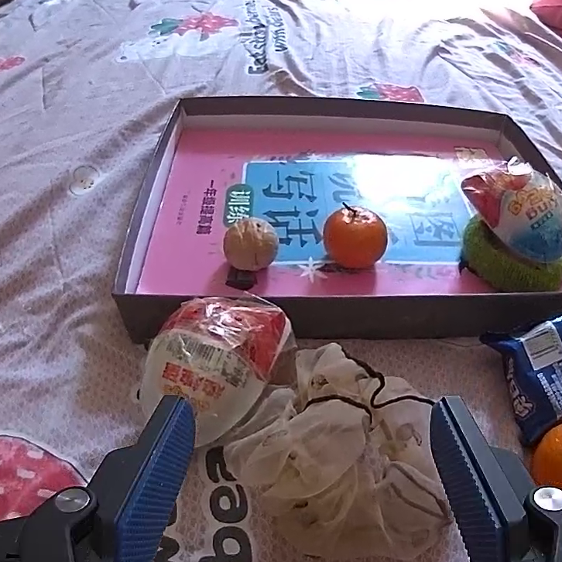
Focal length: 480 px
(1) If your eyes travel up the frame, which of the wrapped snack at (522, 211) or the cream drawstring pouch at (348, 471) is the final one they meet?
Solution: The wrapped snack
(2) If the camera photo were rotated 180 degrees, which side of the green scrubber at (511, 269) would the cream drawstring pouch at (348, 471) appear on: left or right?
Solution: Right
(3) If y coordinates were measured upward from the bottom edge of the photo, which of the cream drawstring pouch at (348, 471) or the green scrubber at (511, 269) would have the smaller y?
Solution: The cream drawstring pouch
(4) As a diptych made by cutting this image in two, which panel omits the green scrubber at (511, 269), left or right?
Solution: Left
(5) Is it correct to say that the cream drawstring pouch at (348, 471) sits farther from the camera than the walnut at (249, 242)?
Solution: No
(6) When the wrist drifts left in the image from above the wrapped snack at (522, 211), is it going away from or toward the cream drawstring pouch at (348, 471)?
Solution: Toward
